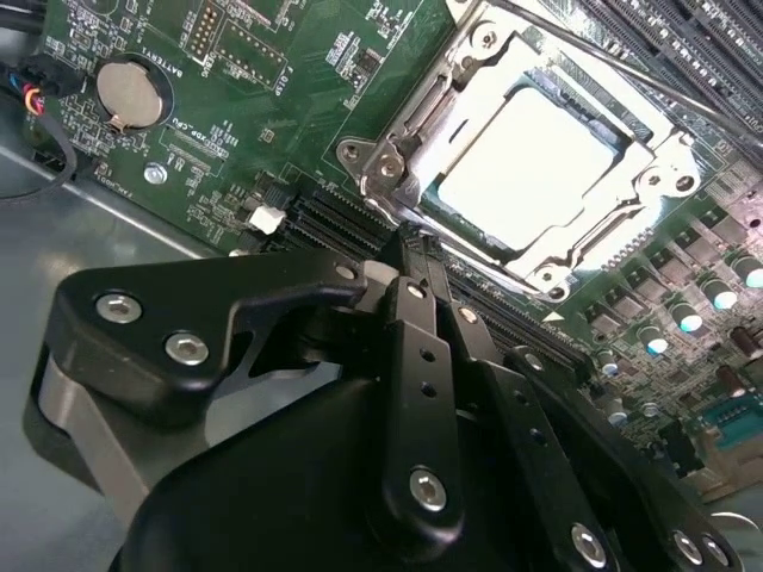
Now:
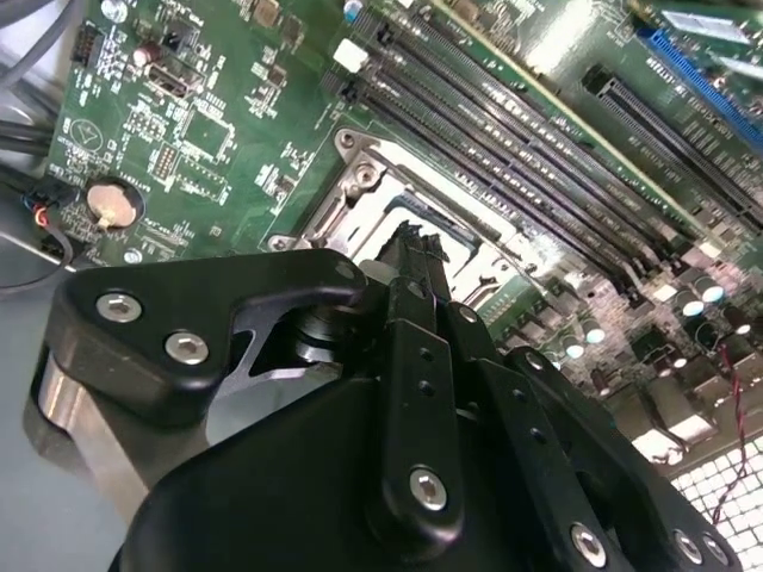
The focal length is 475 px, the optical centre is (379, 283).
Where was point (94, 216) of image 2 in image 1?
[106, 111]
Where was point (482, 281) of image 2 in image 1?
[618, 203]
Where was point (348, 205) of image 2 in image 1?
[455, 88]
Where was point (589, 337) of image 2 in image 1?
[749, 280]
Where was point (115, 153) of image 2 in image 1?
[135, 17]
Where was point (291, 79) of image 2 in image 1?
out of view
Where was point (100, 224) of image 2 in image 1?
[114, 122]
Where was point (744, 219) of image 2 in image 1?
out of view
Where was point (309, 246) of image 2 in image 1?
[394, 151]
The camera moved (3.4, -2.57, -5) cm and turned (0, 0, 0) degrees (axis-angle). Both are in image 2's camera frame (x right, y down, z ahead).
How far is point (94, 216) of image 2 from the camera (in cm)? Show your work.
In image 1: (106, 111)
Lens distortion: small
Without the rotation = (106, 111) rotated by (0, 0, 0) degrees = (106, 111)
Parallax in y = 111 - 216 = -105 px
Pixels from centre = 111 - 283 = -172 px
Depth = (focal length * move down - pixels from centre * move ahead) / parallax = (475 * (-2.57) - (-172) * (-5)) / (-105) = (-1220.75 - 860) / (-105) = -2080.75 / (-105) = 19.8 cm
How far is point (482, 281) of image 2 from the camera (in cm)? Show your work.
In image 1: (618, 203)
Lens distortion: small
Without the rotation = (618, 203) rotated by (0, 0, 0) degrees = (618, 203)
Parallax in x = 618 - 482 = 136 px
Pixels from centre = 618 - 379 = 239 px
Depth = (focal length * move right - pixels from centre * move ahead) / parallax = (475 * 3.4 - 239 * (-5)) / 136 = (1615 - (-1195)) / 136 = 2810 / 136 = 20.7 cm
